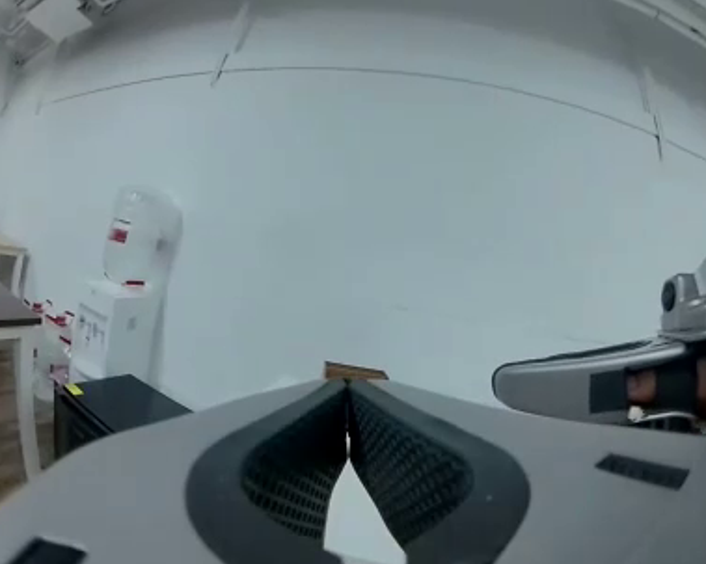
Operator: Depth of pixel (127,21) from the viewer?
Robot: 145.3 centimeters
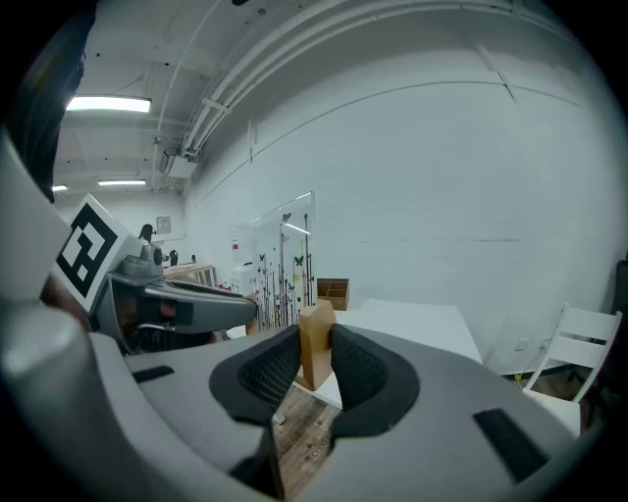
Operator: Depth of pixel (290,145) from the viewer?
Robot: 119.4 centimeters
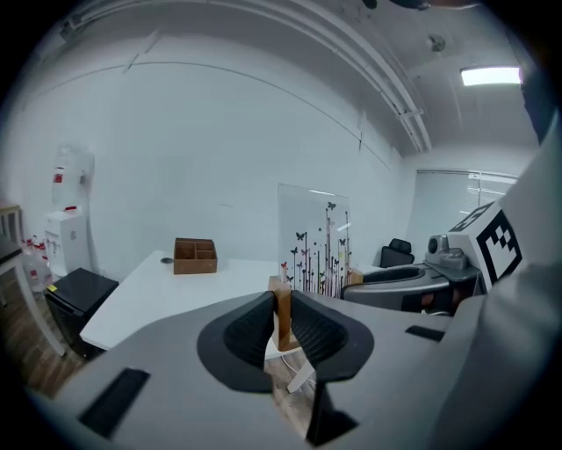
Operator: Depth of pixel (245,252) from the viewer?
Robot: 101.1 centimeters
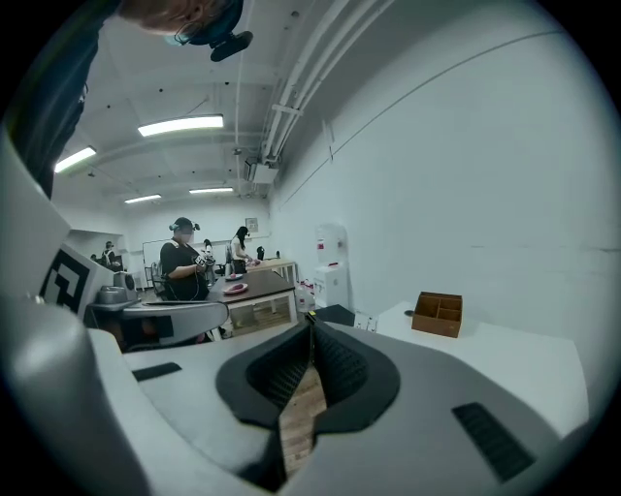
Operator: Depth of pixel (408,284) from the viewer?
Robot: 93.3 centimeters
